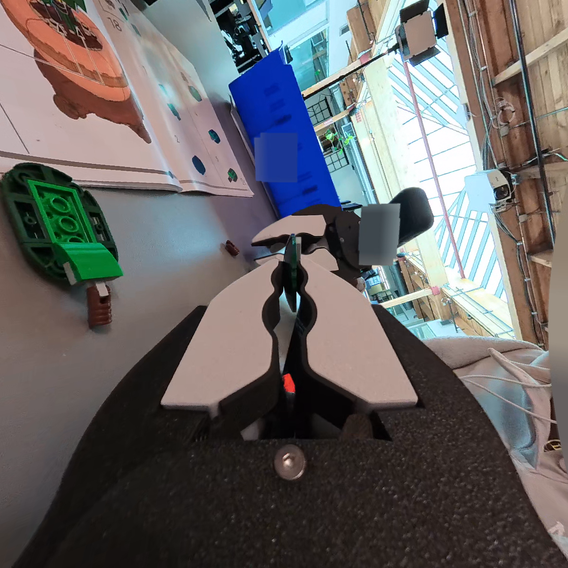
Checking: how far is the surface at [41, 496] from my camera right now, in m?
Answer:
Roughly 0.074m
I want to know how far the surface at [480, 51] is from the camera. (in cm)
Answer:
Roughly 310.9cm
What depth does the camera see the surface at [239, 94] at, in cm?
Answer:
Roughly 41.9cm
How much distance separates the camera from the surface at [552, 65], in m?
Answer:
Roughly 2.685m
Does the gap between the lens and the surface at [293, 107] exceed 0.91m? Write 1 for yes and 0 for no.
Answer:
0
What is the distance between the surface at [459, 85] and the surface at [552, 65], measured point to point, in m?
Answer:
Roughly 0.895m
